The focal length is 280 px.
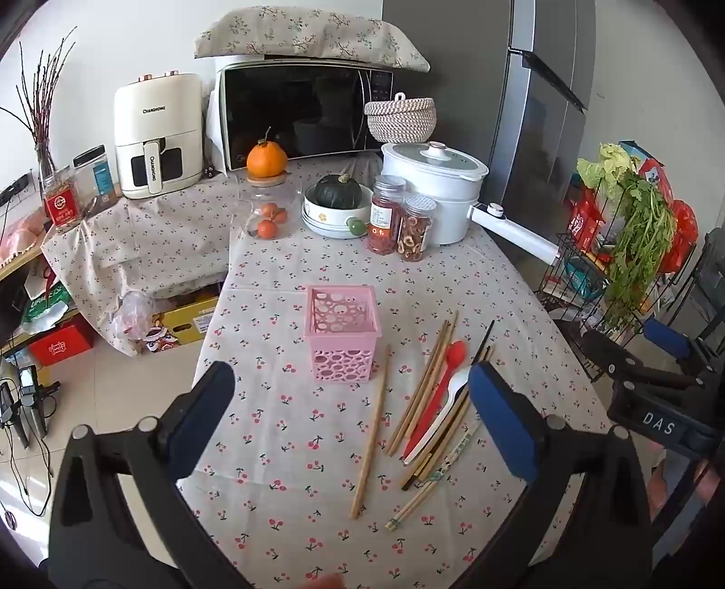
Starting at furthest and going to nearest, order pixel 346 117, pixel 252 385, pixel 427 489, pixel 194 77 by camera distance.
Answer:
pixel 346 117, pixel 194 77, pixel 252 385, pixel 427 489

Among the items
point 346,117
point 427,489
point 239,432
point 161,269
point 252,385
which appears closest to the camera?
point 427,489

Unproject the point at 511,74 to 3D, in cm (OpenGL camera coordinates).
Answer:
(41.4, 54.0, -46.8)

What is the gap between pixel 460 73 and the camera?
0.589 metres

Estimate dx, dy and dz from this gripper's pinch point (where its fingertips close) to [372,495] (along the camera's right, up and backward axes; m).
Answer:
(0.023, -0.180, -0.095)

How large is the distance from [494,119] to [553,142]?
0.347 metres

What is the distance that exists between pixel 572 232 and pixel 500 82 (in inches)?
16.93

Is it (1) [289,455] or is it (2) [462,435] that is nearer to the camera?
(1) [289,455]

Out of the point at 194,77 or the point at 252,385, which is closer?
the point at 252,385

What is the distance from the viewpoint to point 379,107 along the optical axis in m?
0.513

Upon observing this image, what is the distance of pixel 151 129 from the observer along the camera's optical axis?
42.0cm

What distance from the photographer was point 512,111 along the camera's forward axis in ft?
1.718

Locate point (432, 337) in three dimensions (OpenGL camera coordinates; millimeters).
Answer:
(122, -78, -397)

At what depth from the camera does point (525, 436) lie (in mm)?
61

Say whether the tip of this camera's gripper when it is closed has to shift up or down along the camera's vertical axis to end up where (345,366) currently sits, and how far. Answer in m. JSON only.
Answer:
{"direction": "down", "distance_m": 0.058}

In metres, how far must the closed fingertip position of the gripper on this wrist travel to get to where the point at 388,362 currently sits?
0.245

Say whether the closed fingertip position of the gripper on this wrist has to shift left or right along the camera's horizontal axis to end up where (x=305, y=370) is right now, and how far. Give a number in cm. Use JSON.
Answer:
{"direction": "left", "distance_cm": 5.7}

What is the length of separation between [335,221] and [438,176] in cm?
21.3

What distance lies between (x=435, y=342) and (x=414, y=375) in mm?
69

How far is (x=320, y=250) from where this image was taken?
541 mm

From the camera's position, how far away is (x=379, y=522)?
20.2 cm

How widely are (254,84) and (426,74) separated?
559mm

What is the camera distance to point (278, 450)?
0.258m

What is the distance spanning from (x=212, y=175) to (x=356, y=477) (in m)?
0.702

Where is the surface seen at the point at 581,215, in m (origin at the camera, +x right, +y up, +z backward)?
(0.502, 0.151, -0.436)

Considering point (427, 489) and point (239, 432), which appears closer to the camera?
point (427, 489)

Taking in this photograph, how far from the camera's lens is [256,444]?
26.0cm
